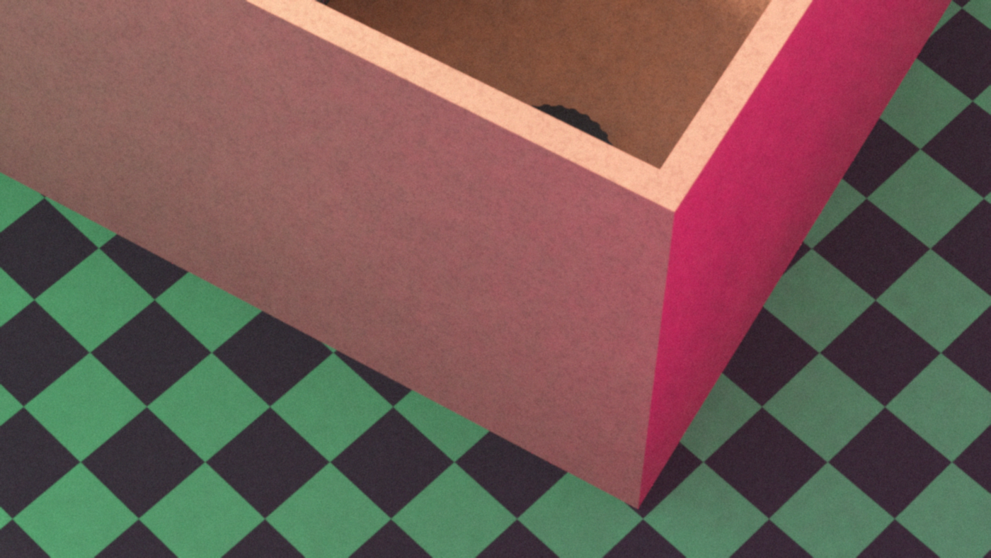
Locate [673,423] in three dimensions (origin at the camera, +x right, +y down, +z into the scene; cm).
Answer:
(5.3, 4.3, 77.2)

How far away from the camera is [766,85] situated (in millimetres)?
667

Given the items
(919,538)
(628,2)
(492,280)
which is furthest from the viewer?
(628,2)

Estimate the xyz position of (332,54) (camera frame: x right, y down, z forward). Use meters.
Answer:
(-0.042, -0.057, 0.667)

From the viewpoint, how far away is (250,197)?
2.489 ft

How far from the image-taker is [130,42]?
722mm

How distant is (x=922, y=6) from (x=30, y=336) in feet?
0.988

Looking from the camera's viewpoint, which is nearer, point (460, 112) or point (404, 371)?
point (460, 112)

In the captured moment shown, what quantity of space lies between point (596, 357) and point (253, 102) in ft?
0.386

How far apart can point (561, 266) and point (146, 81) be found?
135 mm

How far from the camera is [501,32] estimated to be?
2.850 feet

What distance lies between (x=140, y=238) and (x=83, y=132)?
5.2 cm

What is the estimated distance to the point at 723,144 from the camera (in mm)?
653

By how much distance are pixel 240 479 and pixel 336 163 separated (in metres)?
0.124

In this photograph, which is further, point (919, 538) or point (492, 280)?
point (919, 538)

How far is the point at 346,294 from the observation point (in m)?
0.776

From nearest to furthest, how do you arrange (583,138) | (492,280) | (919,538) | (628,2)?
1. (583,138)
2. (492,280)
3. (919,538)
4. (628,2)

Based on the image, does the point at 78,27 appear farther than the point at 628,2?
No

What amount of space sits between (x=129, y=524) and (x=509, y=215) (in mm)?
174

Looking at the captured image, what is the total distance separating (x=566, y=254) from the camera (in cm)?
68.3

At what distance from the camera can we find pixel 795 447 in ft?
2.608

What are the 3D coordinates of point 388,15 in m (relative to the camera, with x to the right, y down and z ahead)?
(-0.036, -0.088, 0.872)

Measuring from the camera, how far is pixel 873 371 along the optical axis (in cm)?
80.8
